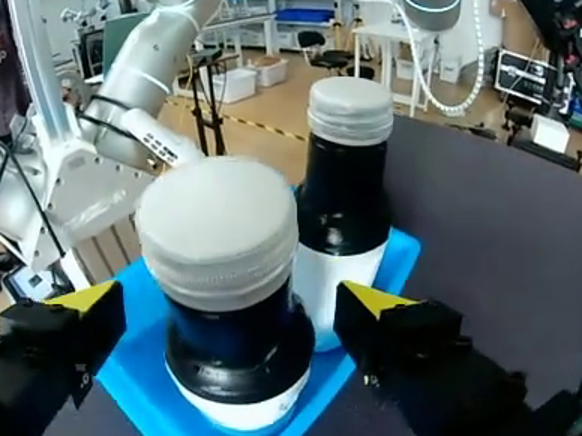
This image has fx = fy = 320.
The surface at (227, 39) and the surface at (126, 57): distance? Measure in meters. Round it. 4.84
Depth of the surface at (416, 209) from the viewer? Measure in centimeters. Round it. 39
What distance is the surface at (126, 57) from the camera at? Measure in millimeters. 431
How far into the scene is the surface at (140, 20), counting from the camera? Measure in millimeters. 843
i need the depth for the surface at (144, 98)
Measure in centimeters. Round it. 45
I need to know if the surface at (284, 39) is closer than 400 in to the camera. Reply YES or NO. YES.
